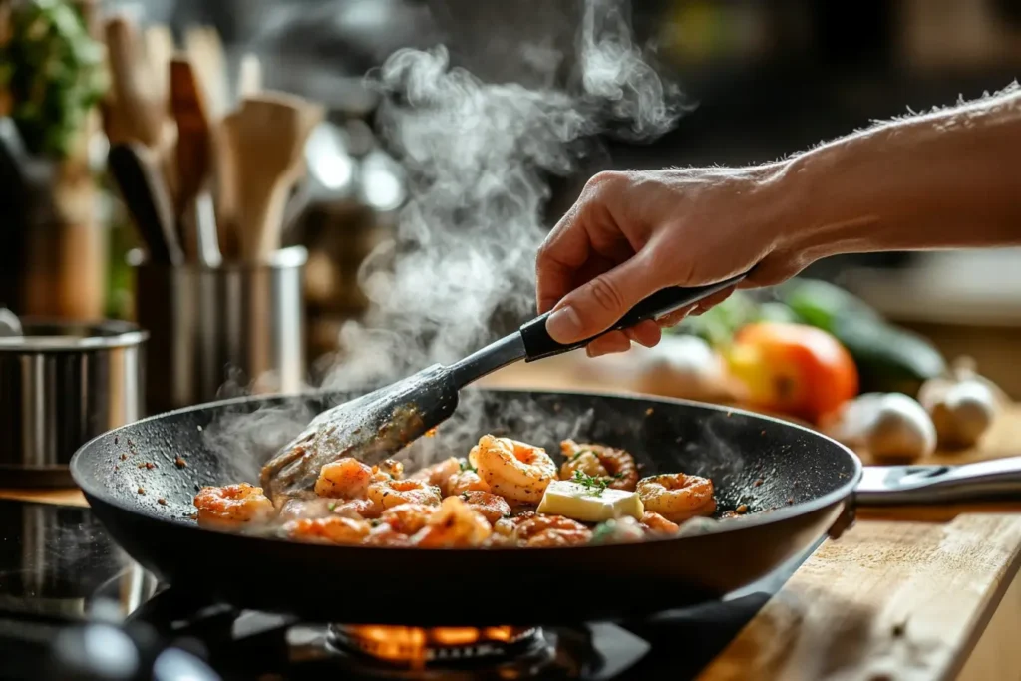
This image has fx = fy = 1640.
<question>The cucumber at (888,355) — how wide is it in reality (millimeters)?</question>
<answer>Looks like 55 mm.</answer>
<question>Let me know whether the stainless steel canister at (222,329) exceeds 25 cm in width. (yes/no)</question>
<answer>no</answer>
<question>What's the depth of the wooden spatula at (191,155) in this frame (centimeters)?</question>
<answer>Its depth is about 114.5 cm.</answer>
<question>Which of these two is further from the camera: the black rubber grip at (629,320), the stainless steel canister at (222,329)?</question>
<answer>The stainless steel canister.</answer>
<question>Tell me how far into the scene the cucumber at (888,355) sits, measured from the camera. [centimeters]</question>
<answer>Approximately 129.6 cm.</answer>
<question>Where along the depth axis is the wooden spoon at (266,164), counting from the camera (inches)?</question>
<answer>44.7 in or so.</answer>
